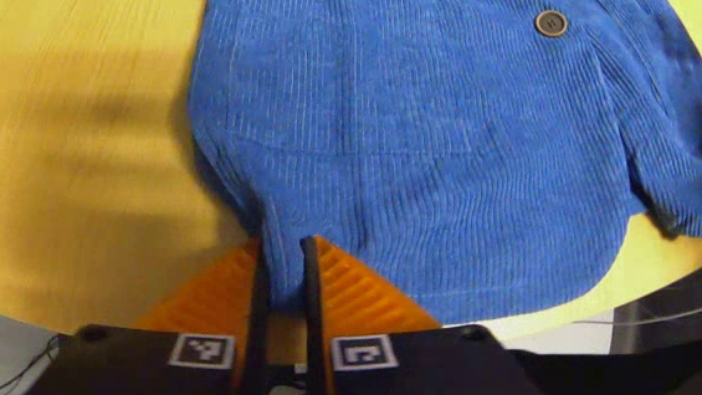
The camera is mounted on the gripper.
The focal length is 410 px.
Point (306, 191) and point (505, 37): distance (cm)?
15.8

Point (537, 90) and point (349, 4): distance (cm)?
12.1

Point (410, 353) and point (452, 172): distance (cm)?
11.2

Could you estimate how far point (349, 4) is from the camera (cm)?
19.7

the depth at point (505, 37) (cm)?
20.9

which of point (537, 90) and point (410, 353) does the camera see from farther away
point (537, 90)

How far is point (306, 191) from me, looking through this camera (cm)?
16.4

